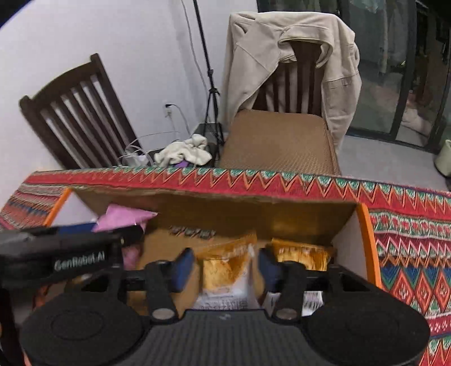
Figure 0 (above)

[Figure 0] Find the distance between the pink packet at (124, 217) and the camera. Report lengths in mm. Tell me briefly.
203 millimeters, roughly.

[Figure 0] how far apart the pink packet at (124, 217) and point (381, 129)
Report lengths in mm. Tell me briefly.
I'd say 1975 millimeters.

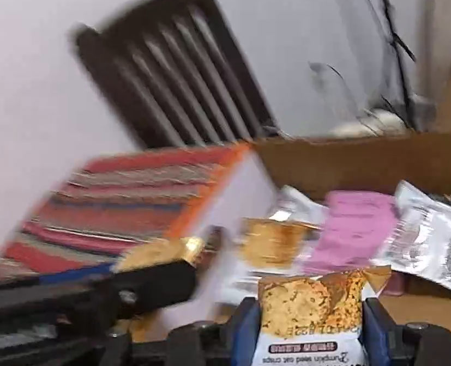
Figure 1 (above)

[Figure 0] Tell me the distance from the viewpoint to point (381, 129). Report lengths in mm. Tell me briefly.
Maybe 1365 millimeters.

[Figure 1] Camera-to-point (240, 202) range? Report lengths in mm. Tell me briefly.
348 millimeters, roughly.

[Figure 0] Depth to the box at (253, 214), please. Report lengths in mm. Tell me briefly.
I'd estimate 180 millimeters.

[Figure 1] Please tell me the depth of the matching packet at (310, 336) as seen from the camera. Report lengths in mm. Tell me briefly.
Somewhere near 116 millimeters.

